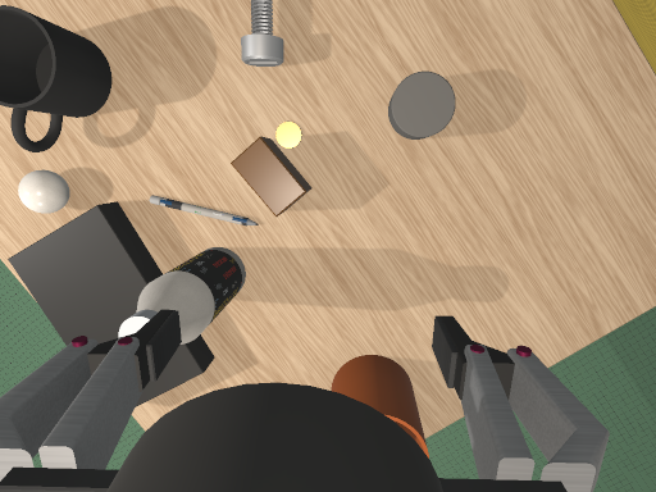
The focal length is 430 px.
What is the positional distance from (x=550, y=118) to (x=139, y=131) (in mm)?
397

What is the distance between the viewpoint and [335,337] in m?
0.459

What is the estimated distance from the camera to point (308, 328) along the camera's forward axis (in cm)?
45.9

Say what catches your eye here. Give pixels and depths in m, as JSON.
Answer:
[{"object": "mug", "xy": [31, 72], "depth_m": 0.417}, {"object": "box", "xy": [100, 286], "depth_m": 0.427}, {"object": "bottle", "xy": [191, 292], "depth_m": 0.329}, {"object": "pen", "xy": [201, 210], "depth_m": 0.434}, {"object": "bolt", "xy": [262, 39], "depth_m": 0.371}, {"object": "block", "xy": [270, 174], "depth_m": 0.379}]

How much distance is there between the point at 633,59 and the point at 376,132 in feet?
0.780

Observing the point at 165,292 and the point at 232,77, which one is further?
the point at 232,77

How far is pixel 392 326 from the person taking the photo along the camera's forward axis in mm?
452

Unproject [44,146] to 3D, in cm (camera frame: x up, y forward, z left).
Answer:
(9.2, 40.0, 26.4)

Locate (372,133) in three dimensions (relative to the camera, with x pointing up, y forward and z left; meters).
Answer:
(0.108, 0.416, -0.043)

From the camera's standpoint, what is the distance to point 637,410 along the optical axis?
141.5 cm

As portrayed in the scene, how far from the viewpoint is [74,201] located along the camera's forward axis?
0.450 meters

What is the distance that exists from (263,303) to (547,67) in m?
0.356

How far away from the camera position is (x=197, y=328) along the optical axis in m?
0.333

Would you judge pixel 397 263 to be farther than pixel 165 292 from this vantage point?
Yes

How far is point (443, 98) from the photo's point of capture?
0.363m

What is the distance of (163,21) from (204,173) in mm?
146

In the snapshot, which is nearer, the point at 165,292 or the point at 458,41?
the point at 165,292

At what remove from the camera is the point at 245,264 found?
45.0 centimetres
